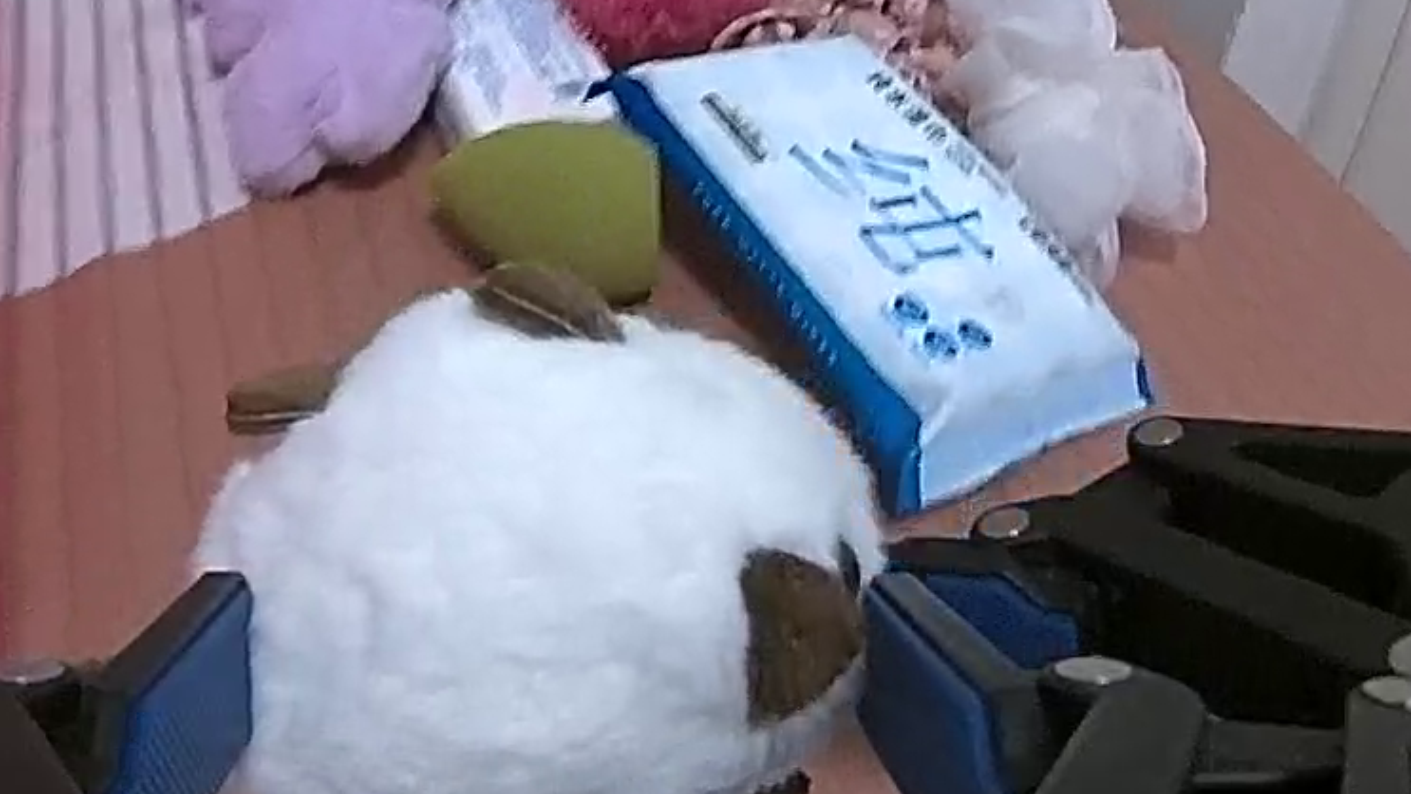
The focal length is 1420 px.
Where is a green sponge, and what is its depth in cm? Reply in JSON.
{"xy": [553, 204], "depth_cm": 30.3}
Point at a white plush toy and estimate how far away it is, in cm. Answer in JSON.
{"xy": [534, 567], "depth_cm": 13.5}
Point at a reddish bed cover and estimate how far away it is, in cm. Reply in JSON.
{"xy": [1351, 280], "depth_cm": 34.3}
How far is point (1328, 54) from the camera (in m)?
0.756
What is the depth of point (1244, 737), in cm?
9.1
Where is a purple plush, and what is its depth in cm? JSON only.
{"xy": [344, 14], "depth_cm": 34.3}
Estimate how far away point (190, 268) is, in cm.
32.1
